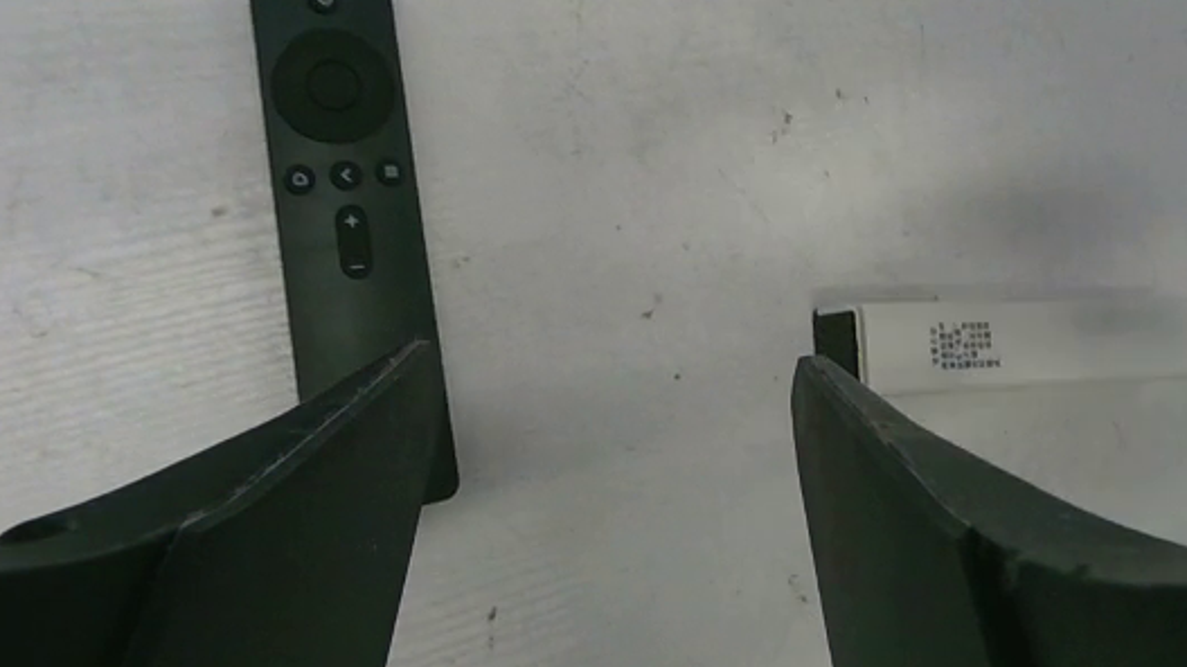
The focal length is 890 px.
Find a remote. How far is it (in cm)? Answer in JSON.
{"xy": [334, 100], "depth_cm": 24.0}
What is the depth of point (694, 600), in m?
0.268
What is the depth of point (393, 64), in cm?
24.7
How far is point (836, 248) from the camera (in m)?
0.302
